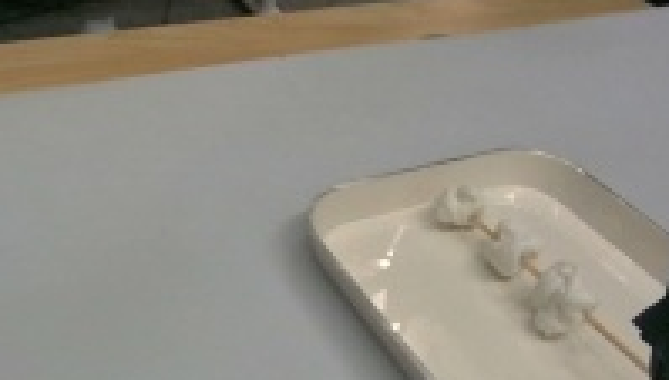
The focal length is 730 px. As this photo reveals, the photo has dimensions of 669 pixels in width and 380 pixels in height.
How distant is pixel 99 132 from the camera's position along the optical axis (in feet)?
1.170

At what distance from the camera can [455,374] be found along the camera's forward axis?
0.273 metres

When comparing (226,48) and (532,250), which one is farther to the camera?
(226,48)

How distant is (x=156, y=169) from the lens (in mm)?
340

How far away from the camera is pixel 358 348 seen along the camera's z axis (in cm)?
27.6

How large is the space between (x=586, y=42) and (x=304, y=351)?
373mm

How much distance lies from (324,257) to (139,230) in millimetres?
81

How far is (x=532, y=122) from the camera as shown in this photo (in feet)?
1.442

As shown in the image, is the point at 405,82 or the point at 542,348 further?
the point at 405,82

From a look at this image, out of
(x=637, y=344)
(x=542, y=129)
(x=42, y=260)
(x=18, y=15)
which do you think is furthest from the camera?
(x=18, y=15)

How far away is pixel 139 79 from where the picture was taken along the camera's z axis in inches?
15.96

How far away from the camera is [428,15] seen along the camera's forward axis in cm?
58.9

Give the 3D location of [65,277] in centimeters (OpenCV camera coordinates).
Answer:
(-10.6, 3.4, 27.4)

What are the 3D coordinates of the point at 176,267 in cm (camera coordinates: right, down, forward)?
(-6.5, 3.1, 29.1)

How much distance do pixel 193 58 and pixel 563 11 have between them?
32.2cm

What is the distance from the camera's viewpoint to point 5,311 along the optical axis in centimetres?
25.5

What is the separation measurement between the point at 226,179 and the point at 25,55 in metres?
0.191

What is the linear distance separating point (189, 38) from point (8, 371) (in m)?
0.311

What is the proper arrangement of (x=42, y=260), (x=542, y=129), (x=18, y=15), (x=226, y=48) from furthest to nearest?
(x=18, y=15) > (x=226, y=48) > (x=542, y=129) > (x=42, y=260)

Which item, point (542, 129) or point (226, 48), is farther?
point (226, 48)

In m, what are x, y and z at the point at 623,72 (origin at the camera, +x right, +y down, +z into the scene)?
(0.187, -0.077, 0.516)

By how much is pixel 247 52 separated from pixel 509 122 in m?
0.176

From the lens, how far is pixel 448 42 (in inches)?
20.01
